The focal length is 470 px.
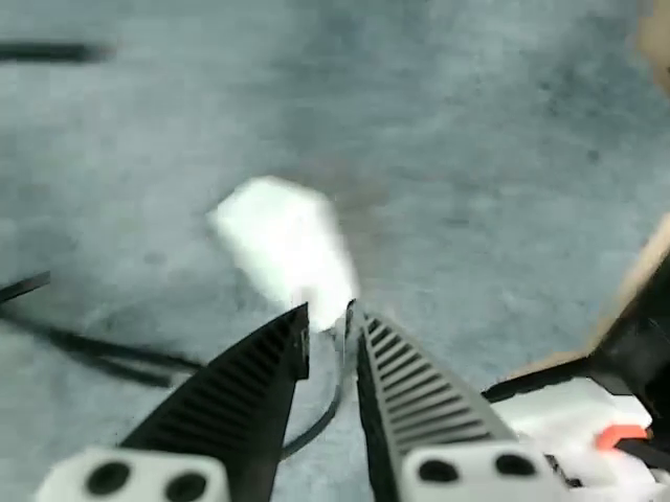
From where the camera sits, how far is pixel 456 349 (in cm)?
21.1

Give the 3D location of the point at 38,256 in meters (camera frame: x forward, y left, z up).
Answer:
(0.164, 0.103, -0.001)

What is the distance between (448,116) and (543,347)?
0.123m

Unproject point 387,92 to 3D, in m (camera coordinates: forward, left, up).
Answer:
(0.144, -0.016, 0.049)

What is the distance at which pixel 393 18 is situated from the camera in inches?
5.25

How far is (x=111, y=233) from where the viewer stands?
16.2cm

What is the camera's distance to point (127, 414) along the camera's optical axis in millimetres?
214

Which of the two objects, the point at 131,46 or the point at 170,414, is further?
the point at 131,46

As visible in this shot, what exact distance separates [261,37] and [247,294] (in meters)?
0.092

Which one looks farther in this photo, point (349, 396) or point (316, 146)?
point (349, 396)

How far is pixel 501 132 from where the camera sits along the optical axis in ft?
0.507

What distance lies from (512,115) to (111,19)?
121 millimetres

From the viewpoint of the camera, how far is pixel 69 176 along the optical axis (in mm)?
150

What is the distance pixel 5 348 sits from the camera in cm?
18.6

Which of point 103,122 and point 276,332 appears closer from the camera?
point 276,332

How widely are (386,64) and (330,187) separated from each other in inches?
1.68

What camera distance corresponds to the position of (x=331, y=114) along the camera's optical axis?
0.481ft

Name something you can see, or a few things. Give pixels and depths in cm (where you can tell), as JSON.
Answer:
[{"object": "table", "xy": [471, 157], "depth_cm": 15.9}, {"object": "thin black cord", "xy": [319, 424]}]
